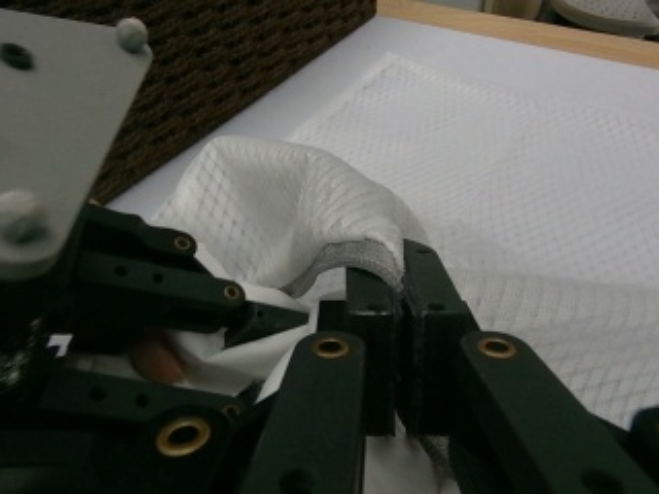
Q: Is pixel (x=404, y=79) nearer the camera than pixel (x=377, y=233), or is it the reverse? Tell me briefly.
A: From the camera's viewpoint, the closer of pixel (x=404, y=79) and pixel (x=377, y=233) is pixel (x=377, y=233).
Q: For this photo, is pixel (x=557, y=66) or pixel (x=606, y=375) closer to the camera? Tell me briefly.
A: Comparing pixel (x=557, y=66) with pixel (x=606, y=375), the nearer to the camera is pixel (x=606, y=375).
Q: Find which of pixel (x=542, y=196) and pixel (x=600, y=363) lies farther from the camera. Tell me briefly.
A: Checking pixel (x=542, y=196) against pixel (x=600, y=363), the farther from the camera turns out to be pixel (x=542, y=196).
